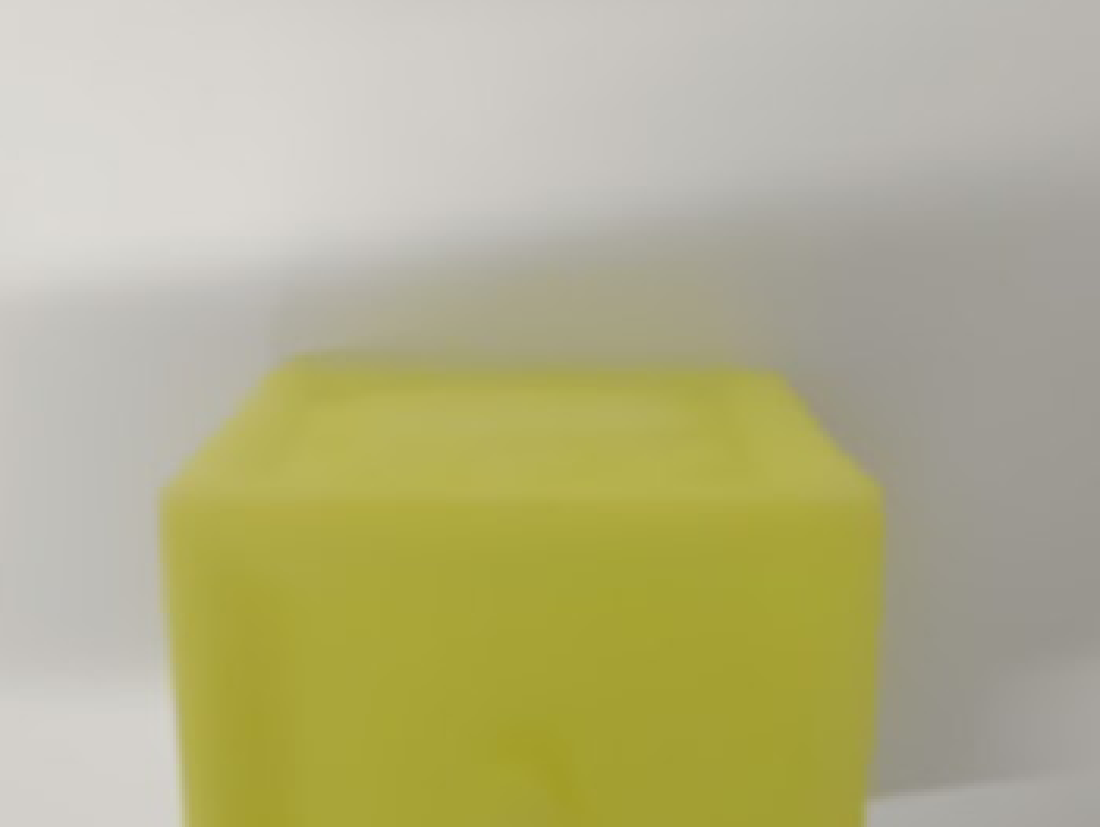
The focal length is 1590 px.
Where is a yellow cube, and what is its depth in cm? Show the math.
Pixel: (520, 633)
Edges: (183, 742), (869, 742)
Size in pixels = 869 - 183 = 686 px
Actual size: about 5.2 cm
Depth = focal length * actual size / size in pixels = 1590 * 5.2 / 686 = 12.1 cm
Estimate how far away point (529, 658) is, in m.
0.119
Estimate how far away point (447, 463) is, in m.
0.127
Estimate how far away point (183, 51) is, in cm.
15.9
